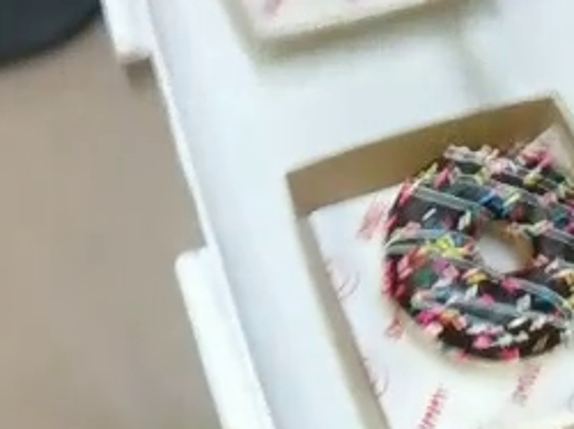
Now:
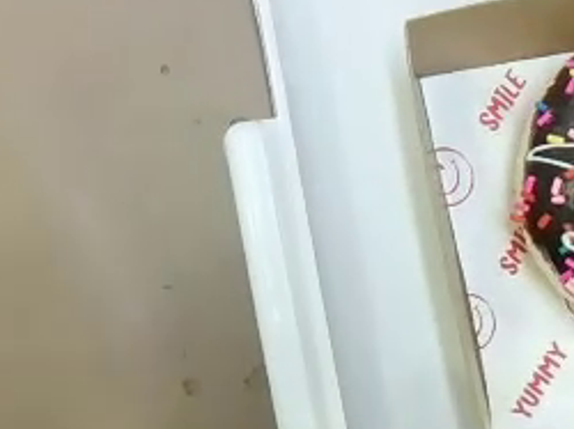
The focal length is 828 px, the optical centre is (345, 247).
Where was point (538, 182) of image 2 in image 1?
[392, 264]
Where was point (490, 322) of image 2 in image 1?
[383, 376]
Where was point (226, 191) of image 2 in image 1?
[185, 310]
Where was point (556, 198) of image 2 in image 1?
[405, 271]
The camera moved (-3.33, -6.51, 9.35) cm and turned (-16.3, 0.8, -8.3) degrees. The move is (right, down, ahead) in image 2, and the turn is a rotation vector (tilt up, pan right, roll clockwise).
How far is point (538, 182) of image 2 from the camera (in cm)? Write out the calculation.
In image 1: (392, 264)
Lens distortion: small
Without the rotation = (392, 264) rotated by (16.3, -0.8, 8.3) degrees = (396, 30)
Shift in y = 30 - 182 = -152 px
Pixels from centre = 30 - 247 = -217 px
Depth = (focal length * move down - pixels from centre * move ahead) / shift = (828 * (-6.51) - (-217) * 9.35) / (-152) = (-5390.28 - (-2028.95)) / (-152) = -3361.33 / (-152) = 22.1 cm
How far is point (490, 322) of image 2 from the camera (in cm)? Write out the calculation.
In image 1: (383, 376)
Lens distortion: small
Without the rotation = (383, 376) rotated by (16.3, -0.8, 8.3) degrees = (369, 143)
Shift in y = 143 - 322 = -179 px
Pixels from centre = 143 - 247 = -104 px
Depth = (focal length * move down - pixels from centre * move ahead) / shift = (828 * (-6.51) - (-104) * 9.35) / (-179) = (-5390.28 - (-972.4)) / (-179) = -4417.88 / (-179) = 24.7 cm
